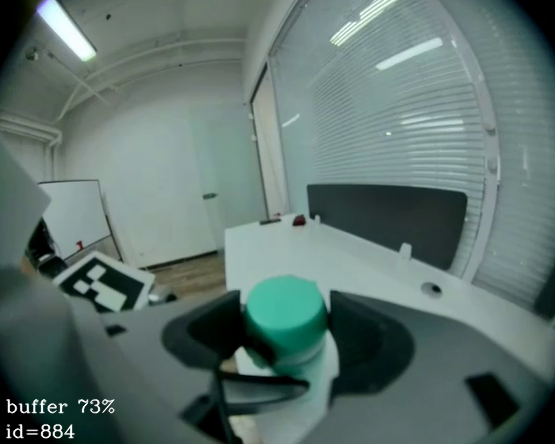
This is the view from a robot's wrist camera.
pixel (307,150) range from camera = 0.87 meters.
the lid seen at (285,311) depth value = 0.08 meters.
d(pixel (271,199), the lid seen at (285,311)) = 2.41 meters.
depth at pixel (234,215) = 2.10 meters.
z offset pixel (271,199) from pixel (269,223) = 1.38 meters.
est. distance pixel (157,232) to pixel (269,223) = 2.12 meters.
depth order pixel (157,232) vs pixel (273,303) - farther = Pixel (157,232).
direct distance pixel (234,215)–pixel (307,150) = 1.55 meters.
